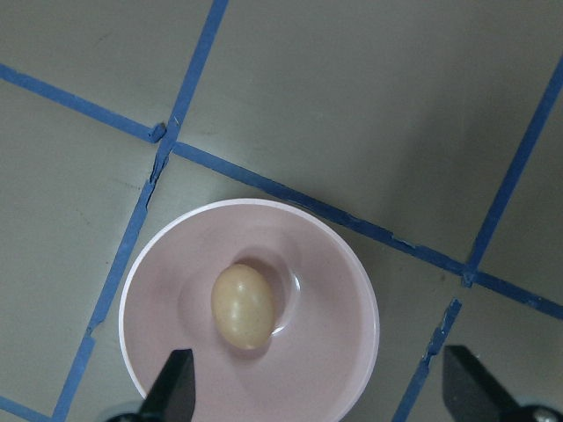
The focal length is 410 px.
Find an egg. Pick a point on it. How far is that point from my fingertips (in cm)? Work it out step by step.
Where the fingertips would meet: pixel (315, 358), depth ≈ 16.0 cm
Egg: pixel (241, 294), depth ≈ 27.0 cm
Ahead = object depth - fingertip depth = 27.0 - 16.0 = 11.0 cm
Right of the fingertips ≈ -4.1 cm
Down from the fingertips ≈ -0.3 cm
Distance = sqrt(ahead^2 + right^2 + down^2) = sqrt(11.0^2 + (-4.1)^2 + (-0.3)^2) = 11.7 cm
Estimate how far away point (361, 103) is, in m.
0.29
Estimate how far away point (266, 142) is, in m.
0.29
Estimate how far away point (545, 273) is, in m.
0.30
